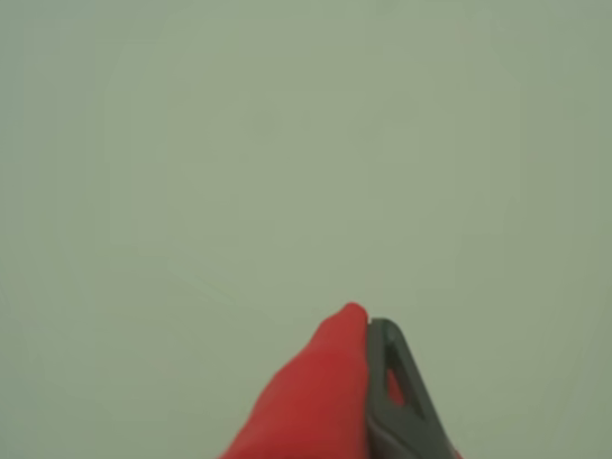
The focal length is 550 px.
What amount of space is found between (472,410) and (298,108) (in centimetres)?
35.8

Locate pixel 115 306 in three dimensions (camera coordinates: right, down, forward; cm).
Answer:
(-19.8, 8.2, 59.9)

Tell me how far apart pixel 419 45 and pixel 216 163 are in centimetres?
23.0

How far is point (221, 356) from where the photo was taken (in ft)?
1.919

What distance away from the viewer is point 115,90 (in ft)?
1.941

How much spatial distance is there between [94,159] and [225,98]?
0.478ft

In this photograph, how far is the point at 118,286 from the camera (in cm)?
59.8

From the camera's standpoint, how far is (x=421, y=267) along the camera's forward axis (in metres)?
0.556

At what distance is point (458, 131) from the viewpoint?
21.67 inches

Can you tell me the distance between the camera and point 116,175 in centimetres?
59.4

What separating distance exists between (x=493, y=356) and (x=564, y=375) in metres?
0.079

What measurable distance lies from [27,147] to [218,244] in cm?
21.0

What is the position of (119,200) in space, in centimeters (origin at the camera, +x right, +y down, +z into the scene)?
(-18.6, -2.7, 59.5)

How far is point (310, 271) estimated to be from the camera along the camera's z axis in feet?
1.878

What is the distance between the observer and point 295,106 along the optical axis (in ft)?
1.872

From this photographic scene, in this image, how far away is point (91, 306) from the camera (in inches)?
23.70

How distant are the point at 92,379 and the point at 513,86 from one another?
0.530 m

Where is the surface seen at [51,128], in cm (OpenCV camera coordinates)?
(-25.0, -9.7, 60.1)
